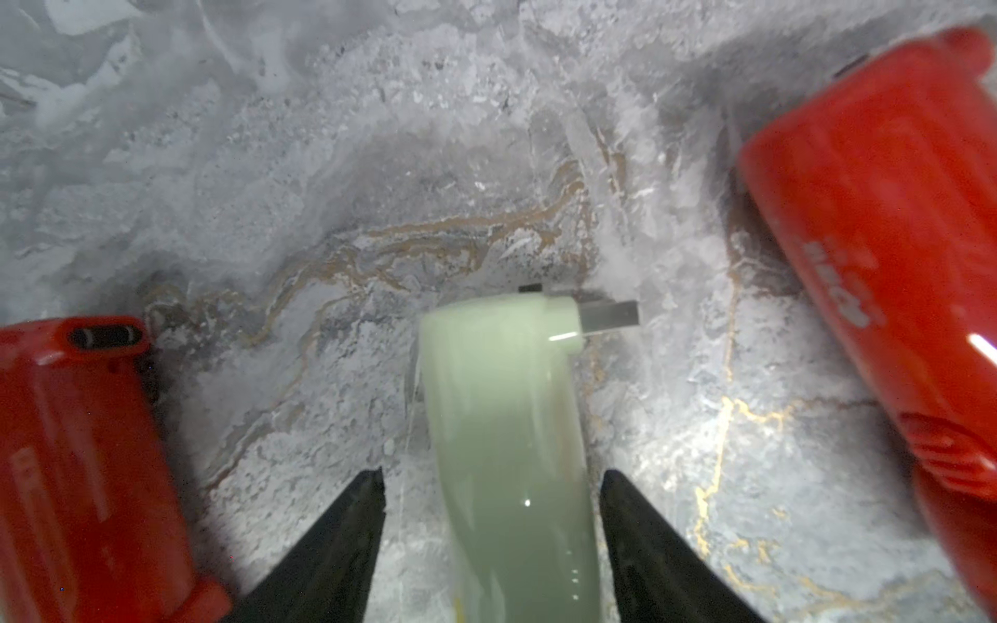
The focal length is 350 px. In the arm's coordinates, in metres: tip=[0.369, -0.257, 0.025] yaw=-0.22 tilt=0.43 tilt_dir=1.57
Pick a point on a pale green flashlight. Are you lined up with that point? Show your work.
Pale green flashlight: pixel (507, 409)
Spot straight below the gripper: (491, 491)
Offset right in the image ≈ 0.005 m
Offset up in the image ≈ 0.026 m
Image right, in the arm's axes = (cos(yaw), sin(yaw)) = (cos(-0.22), sin(-0.22)) = (0.976, -0.218)
Image up, in the arm's axes = (-sin(yaw), cos(yaw)) = (0.218, 0.976)
Move = offset right · image right + offset up · image up = 0.005 · (0.976, -0.218) + 0.026 · (0.218, 0.976) = (0.011, 0.024) m
New position = tip + move = (0.369, -0.257) + (0.011, 0.024) = (0.380, -0.233) m
Length of the move = √(0.011² + 0.024²) = 0.026 m
Lined up (within 0.02 m)? 0.026 ≥ 0.02, so no
